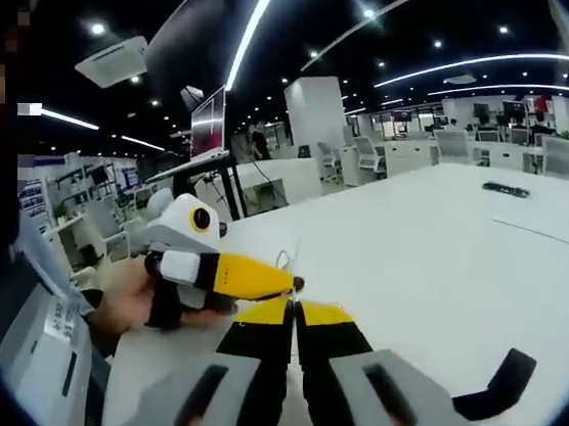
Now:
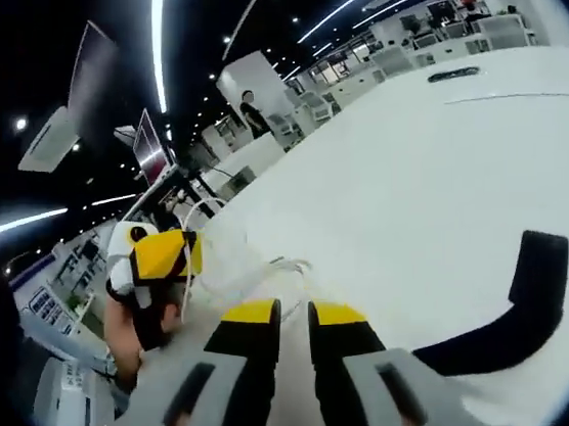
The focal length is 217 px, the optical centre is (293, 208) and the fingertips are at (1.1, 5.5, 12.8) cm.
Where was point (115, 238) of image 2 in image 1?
[176, 211]
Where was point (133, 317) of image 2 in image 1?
[155, 292]
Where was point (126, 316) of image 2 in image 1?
[146, 286]
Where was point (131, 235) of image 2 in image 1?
[194, 218]
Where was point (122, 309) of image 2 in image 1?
[146, 279]
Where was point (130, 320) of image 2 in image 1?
[149, 292]
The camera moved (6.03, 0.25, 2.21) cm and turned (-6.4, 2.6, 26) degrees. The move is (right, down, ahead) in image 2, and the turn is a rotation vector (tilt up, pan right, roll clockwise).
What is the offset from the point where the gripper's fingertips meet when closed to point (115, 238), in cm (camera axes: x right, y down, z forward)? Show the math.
In image 1: (176, 211)
Lens distortion: too large to triangulate
Depth by eye ≈ 15.9 cm
Right of the camera ≈ -17.7 cm
Down from the camera ≈ 3.0 cm
From the fingertips = (right, down, depth) − fingertips = (-17.7, 3.0, 15.9) − (1.1, 5.5, 12.8) = (-18.8, -2.5, 3.1) cm
Is that point where the fingertips would close? no
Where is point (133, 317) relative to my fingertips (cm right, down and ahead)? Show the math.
In image 1: (155, 292)
Lens distortion: too large to triangulate
Depth by eye ≈ 14.8 cm
Right of the camera ≈ -15.7 cm
Down from the camera ≈ 10.7 cm
From the fingertips = (right, down, depth) − fingertips = (-15.7, 10.7, 14.8) − (1.1, 5.5, 12.8) = (-16.8, 5.2, 2.0) cm
Is that point where the fingertips would close? no
